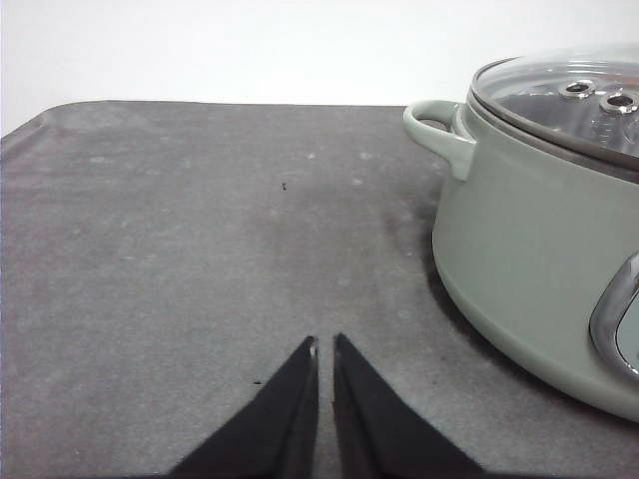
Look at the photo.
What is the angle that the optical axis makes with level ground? 33 degrees.
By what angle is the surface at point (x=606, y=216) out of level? 87 degrees.
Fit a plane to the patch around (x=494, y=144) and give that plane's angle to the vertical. 6 degrees.
